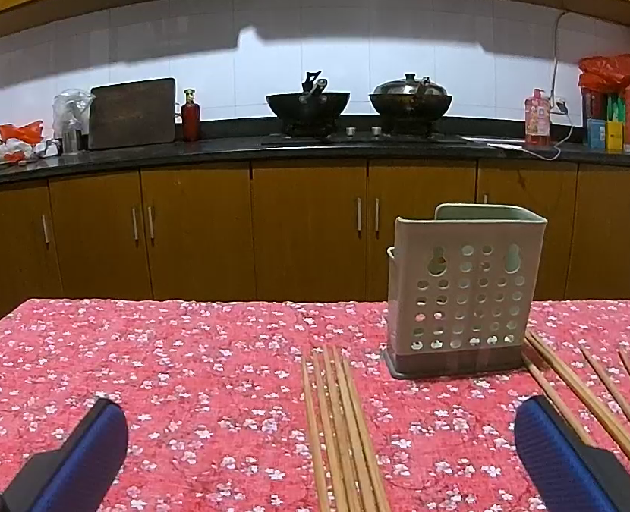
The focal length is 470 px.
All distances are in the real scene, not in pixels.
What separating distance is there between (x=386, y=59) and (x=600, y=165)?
1012mm

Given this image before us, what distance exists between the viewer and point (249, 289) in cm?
160.4

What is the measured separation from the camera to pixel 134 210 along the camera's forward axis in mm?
1512

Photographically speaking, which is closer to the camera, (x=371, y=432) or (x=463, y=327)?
(x=371, y=432)

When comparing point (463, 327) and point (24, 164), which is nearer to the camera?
point (463, 327)

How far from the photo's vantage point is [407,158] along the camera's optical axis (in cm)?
148.6

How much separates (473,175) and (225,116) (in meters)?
1.094

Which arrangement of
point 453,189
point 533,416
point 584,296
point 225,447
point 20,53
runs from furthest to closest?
1. point 20,53
2. point 584,296
3. point 453,189
4. point 225,447
5. point 533,416

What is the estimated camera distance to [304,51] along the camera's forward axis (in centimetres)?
190.7

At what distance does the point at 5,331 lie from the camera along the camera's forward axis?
479mm

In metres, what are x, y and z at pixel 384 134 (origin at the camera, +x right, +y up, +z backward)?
(0.265, 0.468, -1.743)

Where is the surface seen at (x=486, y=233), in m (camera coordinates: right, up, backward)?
(0.138, 0.019, -0.361)

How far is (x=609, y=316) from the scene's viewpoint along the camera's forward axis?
504 millimetres

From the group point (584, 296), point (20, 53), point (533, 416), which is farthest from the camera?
point (20, 53)

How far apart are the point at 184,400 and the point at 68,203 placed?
55.19 inches

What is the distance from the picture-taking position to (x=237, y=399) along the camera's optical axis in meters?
0.370

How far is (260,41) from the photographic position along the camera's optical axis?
6.211 ft

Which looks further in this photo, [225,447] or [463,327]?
[463,327]

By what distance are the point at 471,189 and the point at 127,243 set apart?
47.25 inches

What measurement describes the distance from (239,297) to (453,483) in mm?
1392

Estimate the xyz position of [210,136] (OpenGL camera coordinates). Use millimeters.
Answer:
(-460, 527, -1981)

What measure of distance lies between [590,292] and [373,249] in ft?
3.034

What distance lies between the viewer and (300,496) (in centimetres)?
26.3
